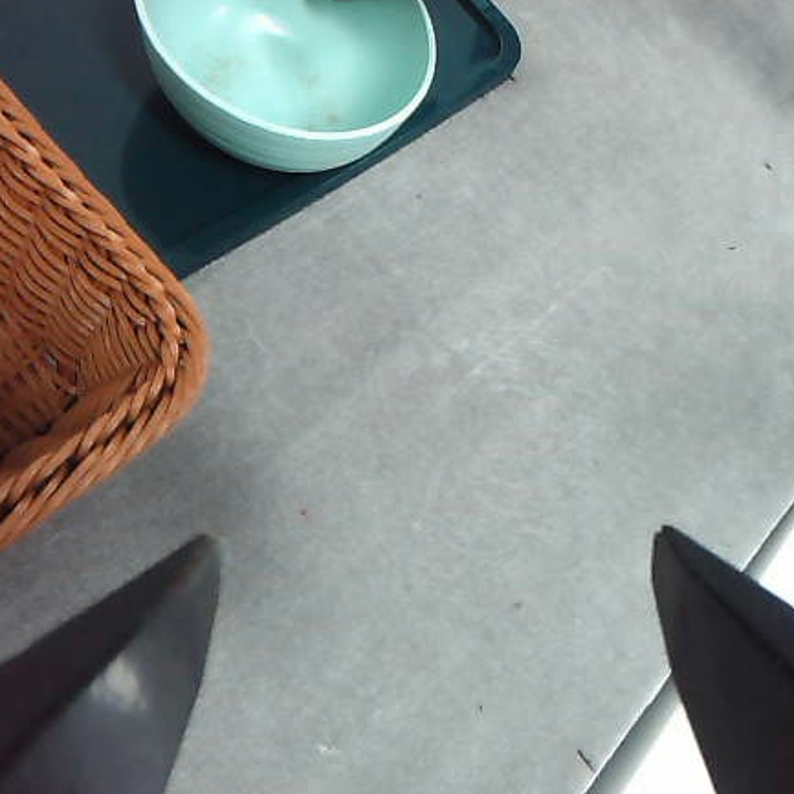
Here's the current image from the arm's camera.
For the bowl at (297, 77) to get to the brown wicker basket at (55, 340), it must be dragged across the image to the left.
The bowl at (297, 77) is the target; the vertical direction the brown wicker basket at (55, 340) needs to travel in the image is up.
